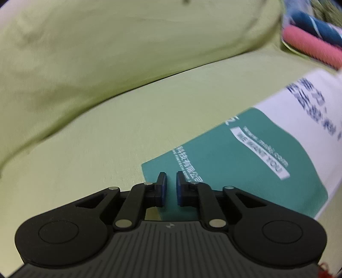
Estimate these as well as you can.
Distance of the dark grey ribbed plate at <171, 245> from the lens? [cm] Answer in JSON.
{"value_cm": 5.0}
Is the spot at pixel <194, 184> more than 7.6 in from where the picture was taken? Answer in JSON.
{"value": false}
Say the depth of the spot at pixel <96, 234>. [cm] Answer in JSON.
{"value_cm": 5.1}
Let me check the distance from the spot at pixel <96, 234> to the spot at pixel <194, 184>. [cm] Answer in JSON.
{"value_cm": 7.4}
